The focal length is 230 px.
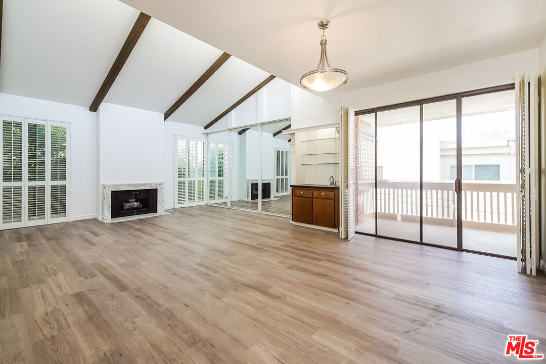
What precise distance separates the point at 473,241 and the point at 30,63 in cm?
838

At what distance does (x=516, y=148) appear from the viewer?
283cm

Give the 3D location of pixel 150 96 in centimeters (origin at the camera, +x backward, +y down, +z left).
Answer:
(-618, -226, 322)

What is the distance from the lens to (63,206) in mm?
5684

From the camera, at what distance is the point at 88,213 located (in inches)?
240

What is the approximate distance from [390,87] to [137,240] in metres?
5.28

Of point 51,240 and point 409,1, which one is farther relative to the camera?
point 51,240

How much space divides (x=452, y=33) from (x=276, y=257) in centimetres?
353

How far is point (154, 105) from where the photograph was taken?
6652mm

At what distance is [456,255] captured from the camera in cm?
342

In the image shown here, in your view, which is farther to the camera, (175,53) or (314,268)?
(175,53)

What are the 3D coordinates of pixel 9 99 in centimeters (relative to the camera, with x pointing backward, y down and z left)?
(-501, -176, 564)

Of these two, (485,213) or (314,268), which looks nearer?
(314,268)

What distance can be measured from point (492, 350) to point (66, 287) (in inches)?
148

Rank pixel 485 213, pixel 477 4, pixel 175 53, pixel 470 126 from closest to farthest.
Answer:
1. pixel 477 4
2. pixel 470 126
3. pixel 485 213
4. pixel 175 53

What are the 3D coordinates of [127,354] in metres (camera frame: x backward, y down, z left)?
(-1.54, 1.13, 0.95)

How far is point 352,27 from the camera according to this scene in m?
2.69

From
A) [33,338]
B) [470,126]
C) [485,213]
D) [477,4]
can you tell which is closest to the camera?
[33,338]

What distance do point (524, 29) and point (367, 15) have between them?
6.16ft

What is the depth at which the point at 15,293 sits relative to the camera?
92.0 inches

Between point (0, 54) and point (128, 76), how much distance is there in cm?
191

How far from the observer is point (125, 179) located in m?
6.35

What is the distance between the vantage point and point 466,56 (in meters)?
3.26
